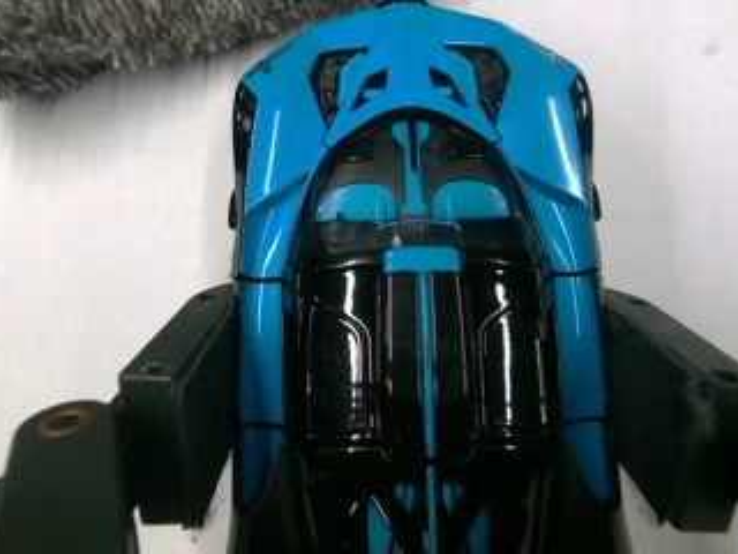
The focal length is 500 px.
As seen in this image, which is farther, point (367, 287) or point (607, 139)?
point (607, 139)

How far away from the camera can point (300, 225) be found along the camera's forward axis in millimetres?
81

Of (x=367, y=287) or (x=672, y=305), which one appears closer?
(x=367, y=287)

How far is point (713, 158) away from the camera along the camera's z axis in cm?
11.4

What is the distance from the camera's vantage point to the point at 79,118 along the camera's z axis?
0.117 metres

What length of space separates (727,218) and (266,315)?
0.340 ft

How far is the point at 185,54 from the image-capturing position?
0.365ft

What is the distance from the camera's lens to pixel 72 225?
112 millimetres

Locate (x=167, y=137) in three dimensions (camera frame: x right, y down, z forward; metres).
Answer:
(-0.047, -0.033, 0.116)

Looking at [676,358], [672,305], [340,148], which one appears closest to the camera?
[676,358]

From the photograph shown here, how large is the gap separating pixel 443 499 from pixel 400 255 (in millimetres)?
33

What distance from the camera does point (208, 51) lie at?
11.5 cm

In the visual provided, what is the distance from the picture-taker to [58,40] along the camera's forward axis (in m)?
0.099

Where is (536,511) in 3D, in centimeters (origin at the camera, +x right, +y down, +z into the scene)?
(2.3, 3.2, 6.9)

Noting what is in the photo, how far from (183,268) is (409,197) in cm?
5.7

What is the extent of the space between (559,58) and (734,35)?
0.220 ft

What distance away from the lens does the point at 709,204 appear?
11.2 cm
